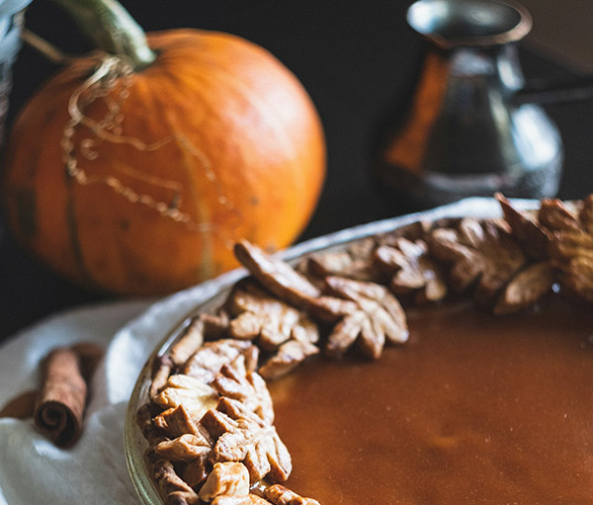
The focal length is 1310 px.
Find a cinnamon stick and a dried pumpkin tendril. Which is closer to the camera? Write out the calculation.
Cinnamon stick: at (65, 392), depth ≈ 57.3 cm
Dried pumpkin tendril: at (113, 133), depth ≈ 63.7 cm
Compare the depths: 57.3 < 63.7
Closer: cinnamon stick
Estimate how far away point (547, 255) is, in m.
0.56
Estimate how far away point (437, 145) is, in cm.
68.3
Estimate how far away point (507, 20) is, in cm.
69.3
